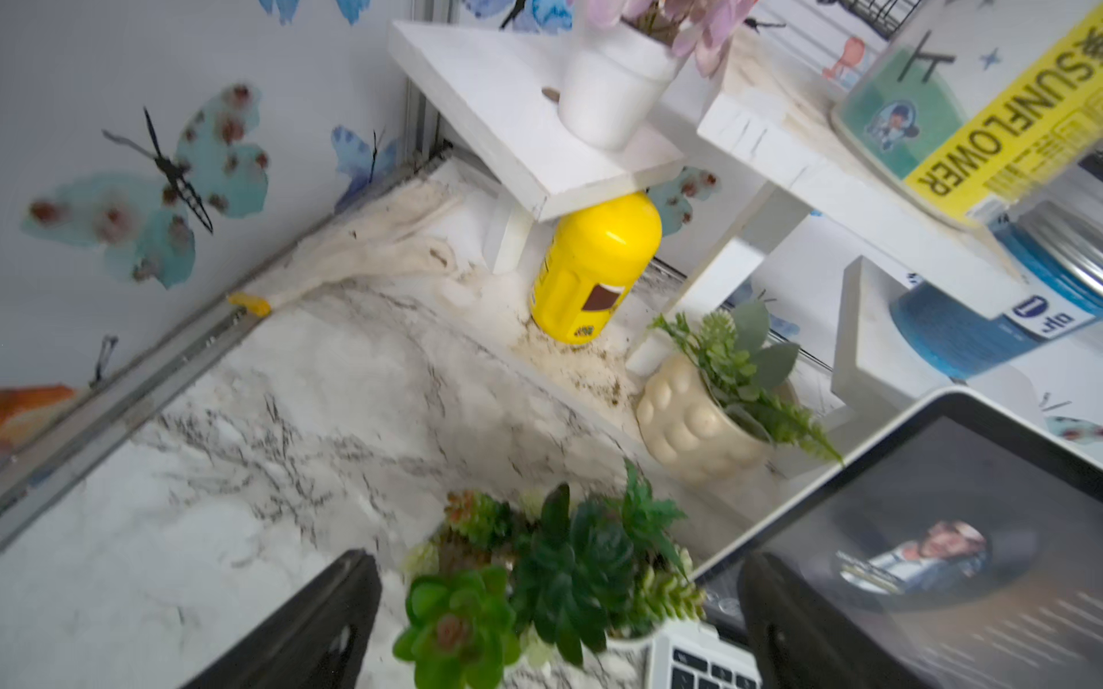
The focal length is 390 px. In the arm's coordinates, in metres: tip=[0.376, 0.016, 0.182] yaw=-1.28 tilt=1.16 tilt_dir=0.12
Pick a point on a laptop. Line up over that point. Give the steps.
Laptop: pixel (944, 539)
Where the gripper would land: (472, 615)
Gap right in the picture ≈ 0.210 m
Gap up in the picture ≈ 0.029 m
Picture right, in the arm's axes = (cos(yaw), sin(yaw)) = (cos(-1.28), sin(-1.28)) = (0.287, -0.958)
Picture up, in the arm's axes = (-sin(yaw), cos(yaw)) = (0.958, 0.287)
Move = gap right × picture right + gap up × picture up = 0.210 × (0.287, -0.958) + 0.029 × (0.958, 0.287) = (0.088, -0.193) m
New position = tip + move = (0.376, 0.016) + (0.088, -0.193) = (0.464, -0.177) m
Distance to move = √(0.088² + (-0.193)²) = 0.212 m
Lined up already (within 0.02 m)? 0.212 ≥ 0.02, so no
